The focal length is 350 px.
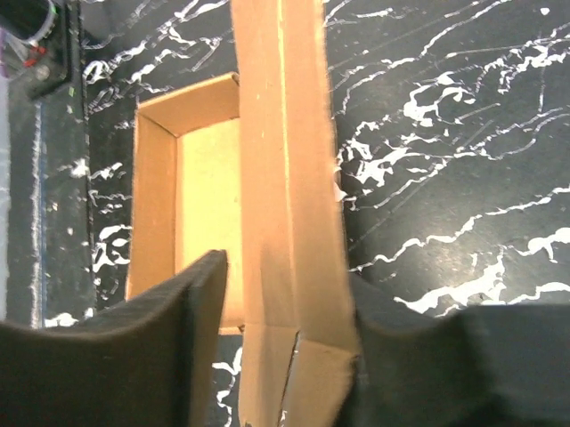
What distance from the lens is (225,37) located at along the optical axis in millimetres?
334

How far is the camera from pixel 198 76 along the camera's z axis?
0.34 meters

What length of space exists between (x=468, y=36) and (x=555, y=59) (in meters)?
0.06

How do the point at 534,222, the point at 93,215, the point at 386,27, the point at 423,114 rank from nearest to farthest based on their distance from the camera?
1. the point at 534,222
2. the point at 423,114
3. the point at 386,27
4. the point at 93,215

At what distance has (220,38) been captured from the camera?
336 millimetres

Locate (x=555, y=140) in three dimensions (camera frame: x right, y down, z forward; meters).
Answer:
(0.167, -0.047, 0.214)

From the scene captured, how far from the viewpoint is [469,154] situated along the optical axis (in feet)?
0.76

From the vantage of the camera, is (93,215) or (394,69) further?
(93,215)

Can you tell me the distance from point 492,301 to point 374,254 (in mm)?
75

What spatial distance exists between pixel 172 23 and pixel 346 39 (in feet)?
0.65

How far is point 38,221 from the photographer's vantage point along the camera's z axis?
1.244 feet

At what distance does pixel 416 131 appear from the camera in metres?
0.25

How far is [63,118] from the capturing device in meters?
0.41

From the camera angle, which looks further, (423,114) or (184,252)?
(184,252)

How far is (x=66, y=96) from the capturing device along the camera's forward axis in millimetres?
414

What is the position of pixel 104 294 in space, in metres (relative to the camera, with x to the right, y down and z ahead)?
(-0.167, 0.072, 0.322)

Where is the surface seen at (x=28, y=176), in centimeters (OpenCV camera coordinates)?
(-29.9, -4.7, 40.3)

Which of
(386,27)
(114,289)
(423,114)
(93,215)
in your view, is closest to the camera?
(423,114)

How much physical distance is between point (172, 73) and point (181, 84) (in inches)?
0.82

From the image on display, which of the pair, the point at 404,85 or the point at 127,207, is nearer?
the point at 404,85

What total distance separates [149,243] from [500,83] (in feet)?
0.91

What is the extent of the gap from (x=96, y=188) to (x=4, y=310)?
0.554 feet

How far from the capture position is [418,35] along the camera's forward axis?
26.2 cm
